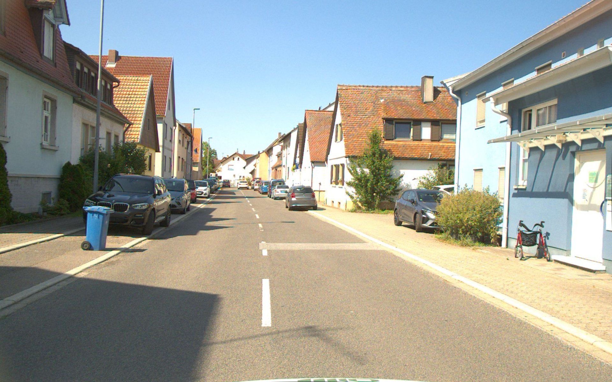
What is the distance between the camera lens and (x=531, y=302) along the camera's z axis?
22.7 ft

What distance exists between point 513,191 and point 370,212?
615 inches

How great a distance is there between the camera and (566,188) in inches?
433

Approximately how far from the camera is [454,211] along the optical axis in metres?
14.5

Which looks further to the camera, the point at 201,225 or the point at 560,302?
the point at 201,225

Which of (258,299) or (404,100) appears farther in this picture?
(404,100)

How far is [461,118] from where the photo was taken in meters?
22.0

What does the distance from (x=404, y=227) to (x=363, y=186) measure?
11.0 m

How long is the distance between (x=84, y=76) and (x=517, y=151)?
19.0 m

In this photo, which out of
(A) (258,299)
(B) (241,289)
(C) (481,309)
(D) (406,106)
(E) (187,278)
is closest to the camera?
(C) (481,309)

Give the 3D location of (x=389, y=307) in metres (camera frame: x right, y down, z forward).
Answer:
(1.02, 1.49, 6.70)

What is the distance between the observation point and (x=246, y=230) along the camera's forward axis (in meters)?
17.7

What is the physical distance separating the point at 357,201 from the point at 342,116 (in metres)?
5.57

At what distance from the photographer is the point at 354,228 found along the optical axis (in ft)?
60.9

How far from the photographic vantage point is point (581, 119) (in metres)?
10.6

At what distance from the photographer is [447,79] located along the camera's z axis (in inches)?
870

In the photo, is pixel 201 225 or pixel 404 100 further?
pixel 404 100

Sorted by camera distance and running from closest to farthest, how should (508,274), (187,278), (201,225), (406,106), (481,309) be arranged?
1. (481,309)
2. (187,278)
3. (508,274)
4. (201,225)
5. (406,106)

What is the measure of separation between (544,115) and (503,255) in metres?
3.38

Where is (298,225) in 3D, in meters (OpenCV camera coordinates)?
(-0.48, 1.40, 19.88)

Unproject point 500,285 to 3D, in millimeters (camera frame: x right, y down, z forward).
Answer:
(2999, 1470, 8148)

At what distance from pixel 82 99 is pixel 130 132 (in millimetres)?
12750

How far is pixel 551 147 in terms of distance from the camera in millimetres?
11691
